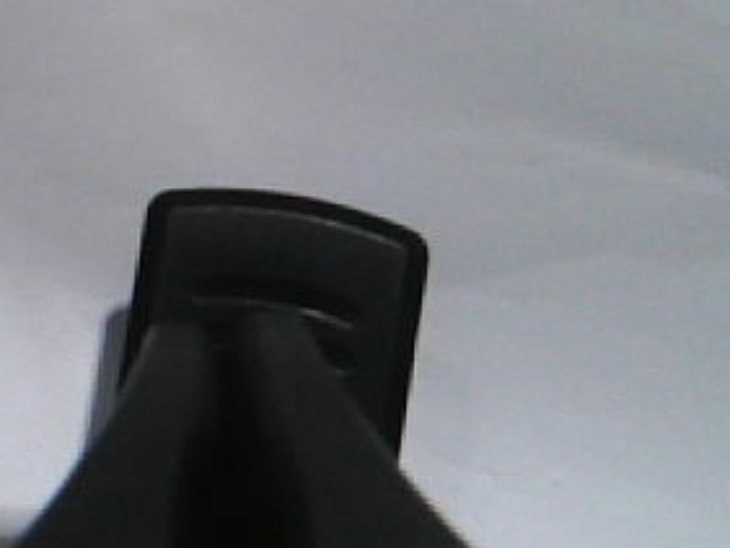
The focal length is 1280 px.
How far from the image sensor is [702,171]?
24.3cm

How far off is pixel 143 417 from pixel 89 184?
0.136 meters

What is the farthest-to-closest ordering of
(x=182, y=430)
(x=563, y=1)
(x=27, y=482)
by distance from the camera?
1. (x=563, y=1)
2. (x=27, y=482)
3. (x=182, y=430)

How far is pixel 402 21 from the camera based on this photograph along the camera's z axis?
245mm

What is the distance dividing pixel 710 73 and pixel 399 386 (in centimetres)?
12.8

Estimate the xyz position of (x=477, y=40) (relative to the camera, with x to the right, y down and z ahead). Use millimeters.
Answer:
(21, -44, 246)

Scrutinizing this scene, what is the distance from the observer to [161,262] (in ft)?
0.476

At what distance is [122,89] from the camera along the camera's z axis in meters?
0.234

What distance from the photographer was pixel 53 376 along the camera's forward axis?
21.9 cm

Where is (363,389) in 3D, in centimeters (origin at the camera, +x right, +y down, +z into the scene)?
(0.0, 1.2, 14.4)

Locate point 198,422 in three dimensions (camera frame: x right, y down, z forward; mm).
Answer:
(-13, 11, 98)

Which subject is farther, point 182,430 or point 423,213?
point 423,213

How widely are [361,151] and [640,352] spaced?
0.059 metres

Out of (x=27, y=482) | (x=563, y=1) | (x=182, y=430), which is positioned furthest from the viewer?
(x=563, y=1)

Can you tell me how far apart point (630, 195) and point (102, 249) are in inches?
3.75

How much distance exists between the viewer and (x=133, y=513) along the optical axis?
86mm

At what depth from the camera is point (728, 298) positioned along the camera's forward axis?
23.7 cm

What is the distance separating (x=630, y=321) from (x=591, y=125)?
3.7cm

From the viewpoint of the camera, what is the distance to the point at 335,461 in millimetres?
93

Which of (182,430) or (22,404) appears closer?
(182,430)

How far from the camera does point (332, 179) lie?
0.772 ft
